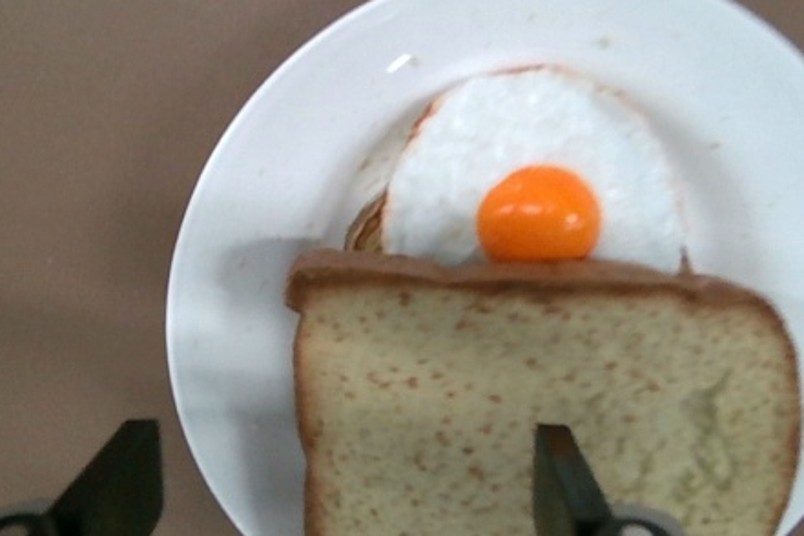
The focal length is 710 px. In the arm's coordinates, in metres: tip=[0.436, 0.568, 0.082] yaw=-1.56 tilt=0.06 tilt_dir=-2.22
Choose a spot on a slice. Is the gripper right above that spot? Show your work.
Slice: at (429, 369)
Going straight down, the gripper lands at: (353, 389)
Error right in the picture ≈ 0.021 m
Error up in the picture ≈ 0.005 m
Picture right, in the arm's axes = (cos(yaw), sin(yaw)) = (cos(-1.56), sin(-1.56)) = (0.011, -1.000)
Picture up, in the arm's axes = (-sin(yaw), cos(yaw)) = (1.000, 0.011)
Move = error right × picture right + error up × picture up = 0.021 × (0.011, -1.000) + 0.005 × (1.000, 0.011) = (0.005, -0.021) m
New position = tip + move = (0.436, 0.568) + (0.005, -0.021) = (0.441, 0.547) m
Length of the move = √(0.005² + (-0.021)²) = 0.022 m
Lined up (within 0.02 m)? 0.022 ≥ 0.02, so no
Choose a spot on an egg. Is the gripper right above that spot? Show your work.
Egg: at (527, 164)
Going straight down, the gripper lands at: (353, 389)
Error right in the picture ≈ 0.054 m
Error up in the picture ≈ 0.058 m
Picture right, in the arm's axes = (cos(yaw), sin(yaw)) = (cos(-1.56), sin(-1.56)) = (0.011, -1.000)
Picture up, in the arm's axes = (-sin(yaw), cos(yaw)) = (1.000, 0.011)
Move = error right × picture right + error up × picture up = 0.054 × (0.011, -1.000) + 0.058 × (1.000, 0.011) = (0.059, -0.053) m
New position = tip + move = (0.436, 0.568) + (0.059, -0.053) = (0.495, 0.515) m
Length of the move = √(0.059² + (-0.053)²) = 0.079 m
Lined up (within 0.02 m)? 0.079 ≥ 0.02, so no
